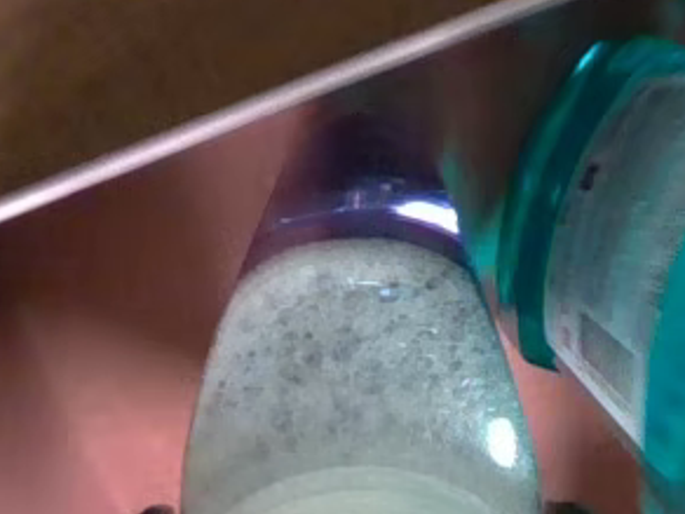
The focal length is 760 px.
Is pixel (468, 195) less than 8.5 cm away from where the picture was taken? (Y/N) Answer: N
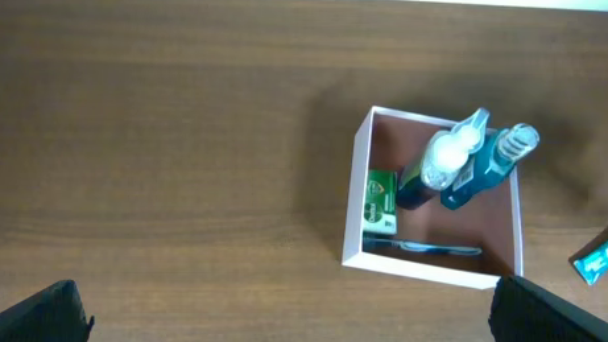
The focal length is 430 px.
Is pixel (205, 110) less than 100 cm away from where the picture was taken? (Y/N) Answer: Y
